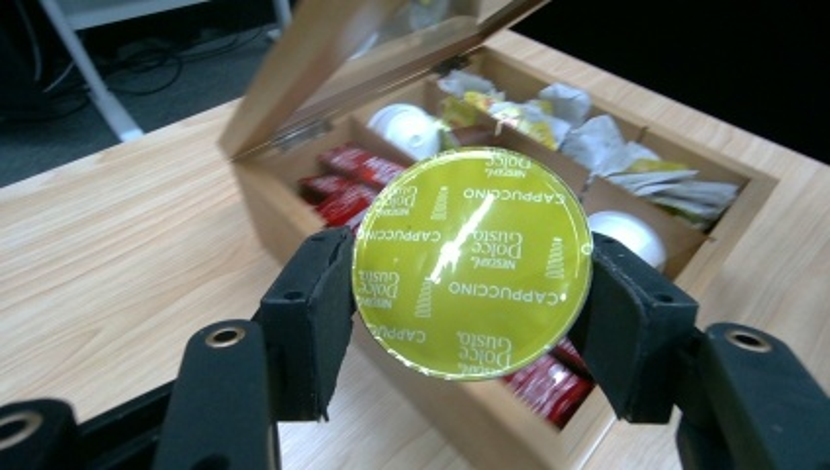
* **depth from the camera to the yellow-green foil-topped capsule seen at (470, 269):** 8.2 cm
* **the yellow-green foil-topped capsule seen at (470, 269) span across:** 4.6 cm
